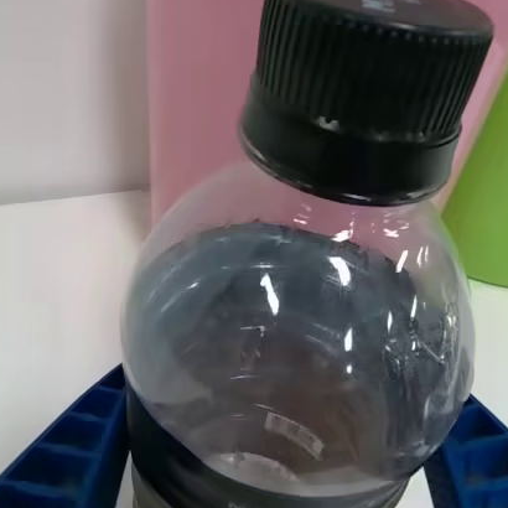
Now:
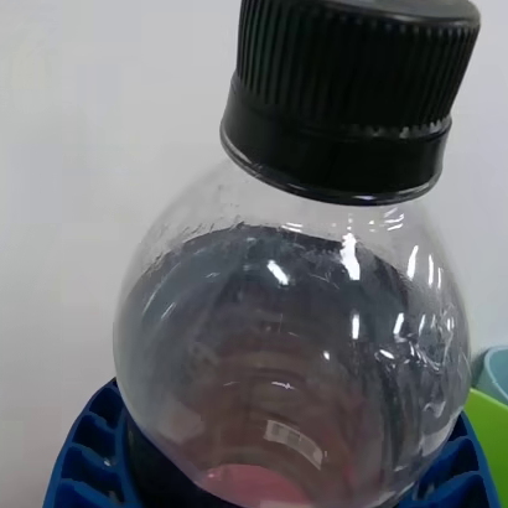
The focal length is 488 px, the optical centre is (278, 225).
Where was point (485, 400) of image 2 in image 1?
out of view
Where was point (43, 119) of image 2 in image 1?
out of view
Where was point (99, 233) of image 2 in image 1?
out of view
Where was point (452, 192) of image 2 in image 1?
out of view
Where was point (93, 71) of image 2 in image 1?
out of view
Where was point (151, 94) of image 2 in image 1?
out of view
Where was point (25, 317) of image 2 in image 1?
out of view
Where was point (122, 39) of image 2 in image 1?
out of view
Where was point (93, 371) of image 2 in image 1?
out of view
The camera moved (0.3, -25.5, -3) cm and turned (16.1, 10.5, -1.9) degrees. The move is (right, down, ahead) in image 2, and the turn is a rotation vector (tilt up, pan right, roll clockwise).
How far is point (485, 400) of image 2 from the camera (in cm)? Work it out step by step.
Match in image 1: out of view, so can't triangulate
Depth: about 40.3 cm
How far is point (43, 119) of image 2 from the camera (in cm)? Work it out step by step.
Match in image 1: out of view, so can't triangulate
Depth: about 19.3 cm
